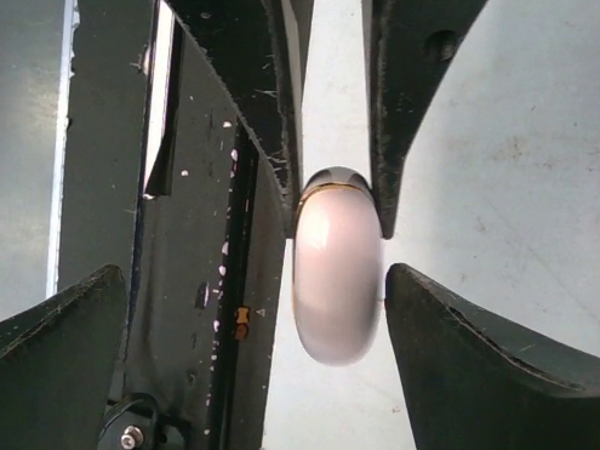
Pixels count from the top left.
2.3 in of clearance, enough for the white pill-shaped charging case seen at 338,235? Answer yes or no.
yes
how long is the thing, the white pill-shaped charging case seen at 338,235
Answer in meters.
Around 0.055 m, longest side.
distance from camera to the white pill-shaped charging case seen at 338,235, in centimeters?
Roughly 13.7 cm from the viewpoint.
